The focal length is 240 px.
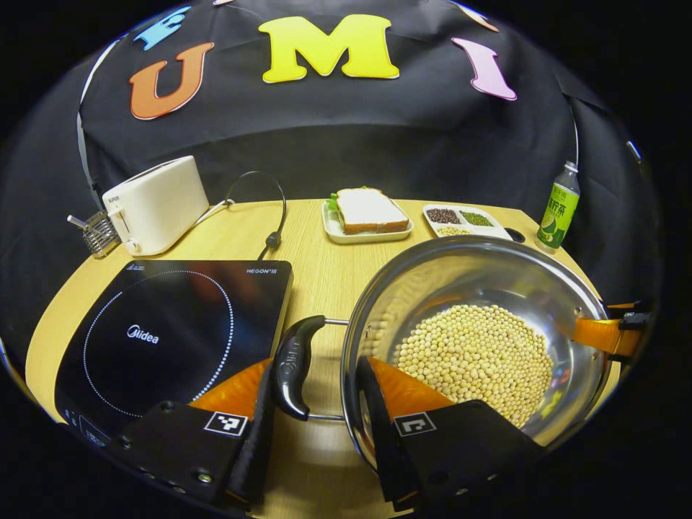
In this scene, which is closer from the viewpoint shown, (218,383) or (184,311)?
(218,383)

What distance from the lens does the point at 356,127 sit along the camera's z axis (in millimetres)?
464

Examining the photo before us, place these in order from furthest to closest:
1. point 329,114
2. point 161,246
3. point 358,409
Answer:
1. point 329,114
2. point 161,246
3. point 358,409

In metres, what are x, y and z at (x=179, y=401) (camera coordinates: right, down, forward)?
(-0.111, 0.111, 0.096)

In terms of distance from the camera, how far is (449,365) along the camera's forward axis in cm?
15.9

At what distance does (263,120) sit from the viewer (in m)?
0.433

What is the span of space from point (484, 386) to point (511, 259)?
140 millimetres

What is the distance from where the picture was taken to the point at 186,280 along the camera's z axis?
0.663 feet

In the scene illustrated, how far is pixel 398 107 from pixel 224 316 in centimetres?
59.3

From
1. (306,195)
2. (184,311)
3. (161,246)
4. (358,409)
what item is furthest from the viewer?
(306,195)

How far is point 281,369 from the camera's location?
4.59 inches

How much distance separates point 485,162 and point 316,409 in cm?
69.3

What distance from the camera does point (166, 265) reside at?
8.66 inches

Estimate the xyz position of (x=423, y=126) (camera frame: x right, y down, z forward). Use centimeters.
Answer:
(20.1, -37.4, 46.0)

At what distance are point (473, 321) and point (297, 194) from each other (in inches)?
20.10

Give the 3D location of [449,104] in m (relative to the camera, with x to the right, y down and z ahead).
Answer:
(0.272, -0.441, 0.408)

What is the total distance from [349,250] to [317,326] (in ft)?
0.606

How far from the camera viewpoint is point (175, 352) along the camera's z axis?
0.130m

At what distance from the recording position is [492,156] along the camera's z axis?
18.94 inches

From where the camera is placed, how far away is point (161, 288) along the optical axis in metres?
0.189

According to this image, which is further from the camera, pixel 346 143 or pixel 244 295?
pixel 346 143

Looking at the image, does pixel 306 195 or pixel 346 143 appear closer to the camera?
pixel 346 143

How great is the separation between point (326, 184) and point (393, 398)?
54.7 centimetres
